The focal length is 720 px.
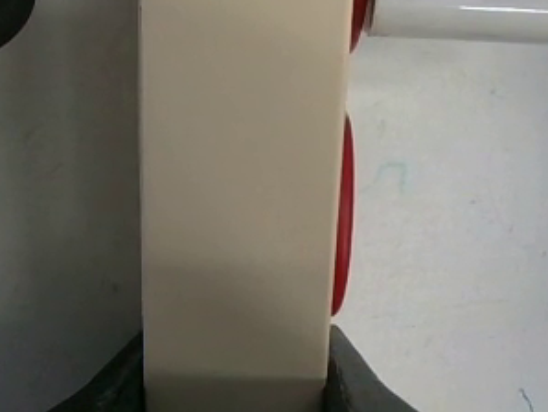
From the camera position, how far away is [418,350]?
0.725 feet

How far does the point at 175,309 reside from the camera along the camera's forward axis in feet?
0.343

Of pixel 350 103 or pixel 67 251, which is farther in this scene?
pixel 350 103

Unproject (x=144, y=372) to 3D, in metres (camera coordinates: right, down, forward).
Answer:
(-0.020, 0.026, 0.111)

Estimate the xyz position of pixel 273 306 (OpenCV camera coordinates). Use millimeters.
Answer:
(0, 15, 106)

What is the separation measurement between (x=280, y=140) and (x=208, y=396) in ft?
0.137

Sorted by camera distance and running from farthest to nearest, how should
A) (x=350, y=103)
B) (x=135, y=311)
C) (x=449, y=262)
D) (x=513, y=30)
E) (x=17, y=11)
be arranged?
(x=449, y=262)
(x=350, y=103)
(x=135, y=311)
(x=513, y=30)
(x=17, y=11)

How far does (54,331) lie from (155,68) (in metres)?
0.062

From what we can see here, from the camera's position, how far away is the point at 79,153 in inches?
5.03

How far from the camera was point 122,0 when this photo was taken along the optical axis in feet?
0.412

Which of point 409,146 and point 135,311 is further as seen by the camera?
point 409,146

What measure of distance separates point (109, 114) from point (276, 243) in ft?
0.151

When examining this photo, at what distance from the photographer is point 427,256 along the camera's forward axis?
0.210m

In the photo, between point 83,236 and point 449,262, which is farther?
point 449,262

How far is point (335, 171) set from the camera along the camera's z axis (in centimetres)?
10.1

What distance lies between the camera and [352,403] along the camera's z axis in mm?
100

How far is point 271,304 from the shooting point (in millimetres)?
106

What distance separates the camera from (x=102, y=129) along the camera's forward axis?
12.9 centimetres

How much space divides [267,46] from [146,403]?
0.190 feet

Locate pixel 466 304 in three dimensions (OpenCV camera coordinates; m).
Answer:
(0.063, 0.032, 0.233)

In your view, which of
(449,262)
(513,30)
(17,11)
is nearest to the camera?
(17,11)

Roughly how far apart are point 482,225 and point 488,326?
43 mm
